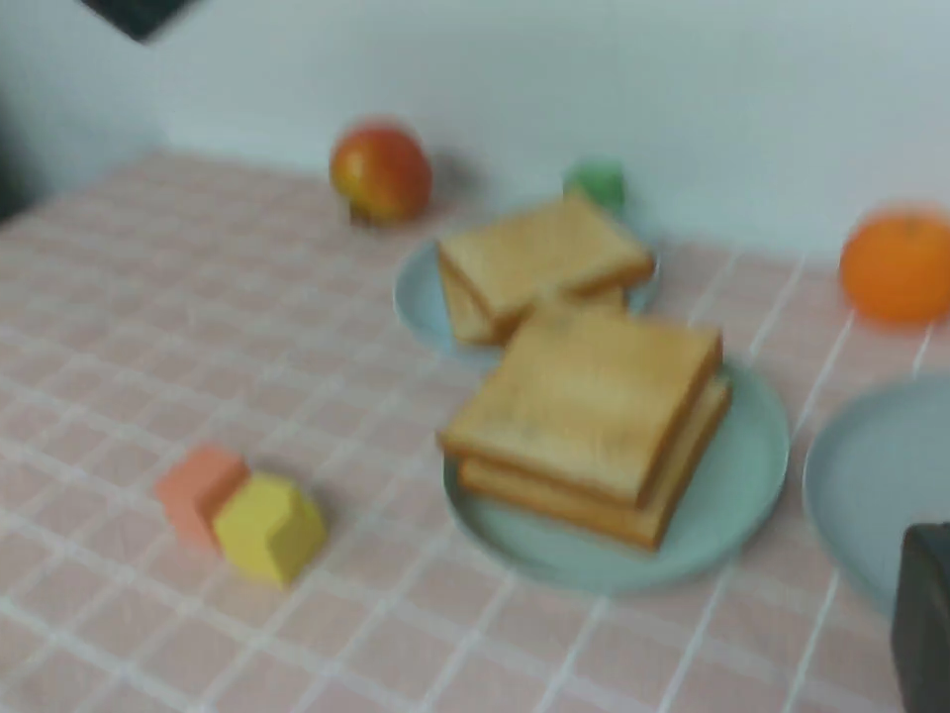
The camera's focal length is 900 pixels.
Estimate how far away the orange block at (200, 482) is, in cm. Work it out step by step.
Actual span ≈ 5.1 cm
Edges: (179, 536), (216, 446)
Apparent span = √((216 - 179)² + (536 - 446)²) = 97 px
Depth = focal length × actual span / apparent span = 900 × 5.1 / 97 = 47.3 cm
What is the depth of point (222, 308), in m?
0.688
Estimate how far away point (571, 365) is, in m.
0.502
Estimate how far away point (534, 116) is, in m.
0.708
